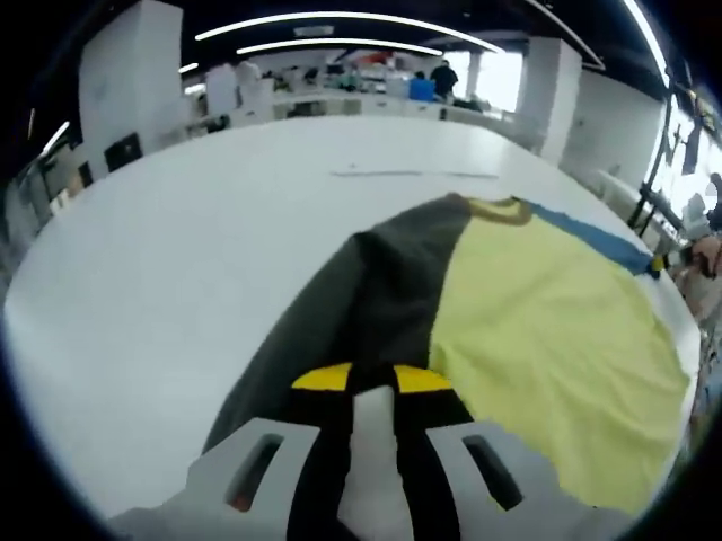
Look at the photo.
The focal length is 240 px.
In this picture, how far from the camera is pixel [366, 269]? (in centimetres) 17.4
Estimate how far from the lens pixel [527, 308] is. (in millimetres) 154
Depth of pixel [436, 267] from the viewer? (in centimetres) 18.0
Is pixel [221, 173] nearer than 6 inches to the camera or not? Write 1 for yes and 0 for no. 0
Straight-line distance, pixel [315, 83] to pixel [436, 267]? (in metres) 5.467
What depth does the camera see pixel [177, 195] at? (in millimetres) 282
